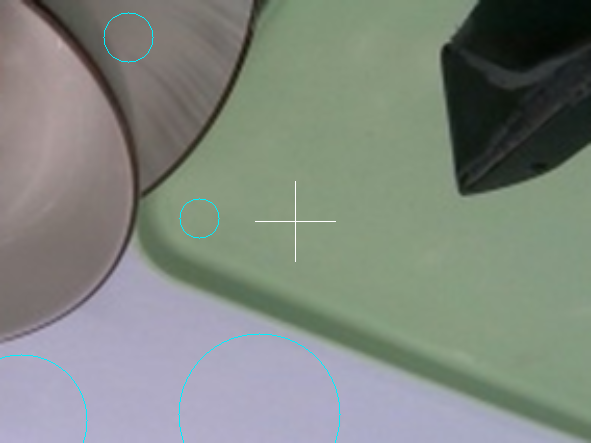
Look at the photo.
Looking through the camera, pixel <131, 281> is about 26 cm away.
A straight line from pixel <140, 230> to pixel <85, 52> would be 12 cm long.
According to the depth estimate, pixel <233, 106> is 21 cm from the camera.
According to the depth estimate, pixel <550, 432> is 36 cm from the camera.
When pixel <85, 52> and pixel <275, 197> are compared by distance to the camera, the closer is pixel <85, 52>.
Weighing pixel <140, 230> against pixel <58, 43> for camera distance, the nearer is pixel <58, 43>.
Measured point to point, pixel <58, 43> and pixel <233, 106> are 7 cm apart.
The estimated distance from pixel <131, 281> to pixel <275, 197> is 7 cm.
